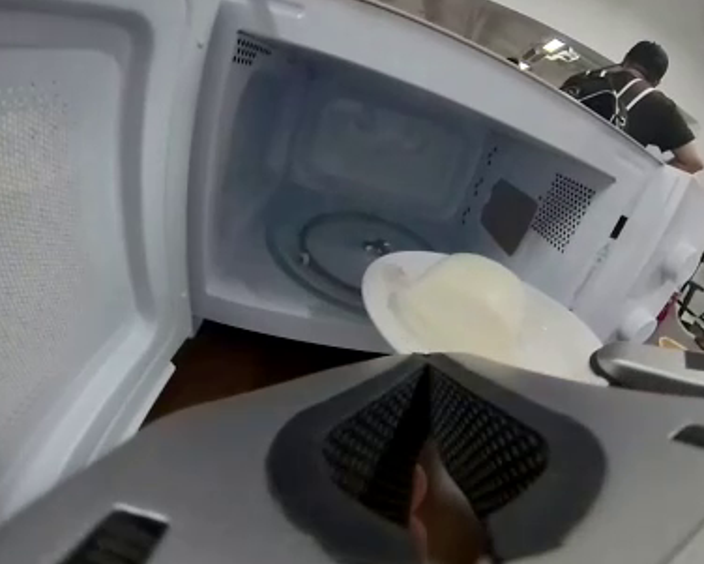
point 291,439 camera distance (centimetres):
6.8
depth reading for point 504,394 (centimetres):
7.7
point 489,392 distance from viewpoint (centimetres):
8.0
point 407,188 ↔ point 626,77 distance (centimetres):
85.0
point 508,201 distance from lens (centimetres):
28.0
